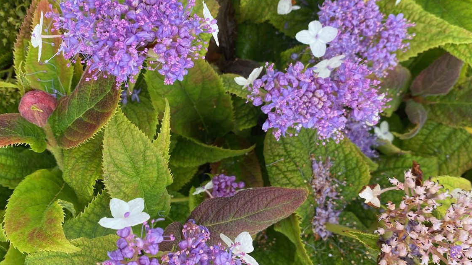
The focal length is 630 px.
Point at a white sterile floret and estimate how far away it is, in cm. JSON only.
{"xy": [125, 214], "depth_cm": 32.4}
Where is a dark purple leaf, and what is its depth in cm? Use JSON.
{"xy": [247, 210], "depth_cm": 34.0}
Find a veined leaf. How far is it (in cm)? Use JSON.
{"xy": [38, 213], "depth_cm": 34.8}
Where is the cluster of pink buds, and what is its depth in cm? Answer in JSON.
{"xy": [433, 245], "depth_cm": 36.4}
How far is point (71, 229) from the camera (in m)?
0.35
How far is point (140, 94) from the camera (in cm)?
42.4
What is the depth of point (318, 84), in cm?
37.5
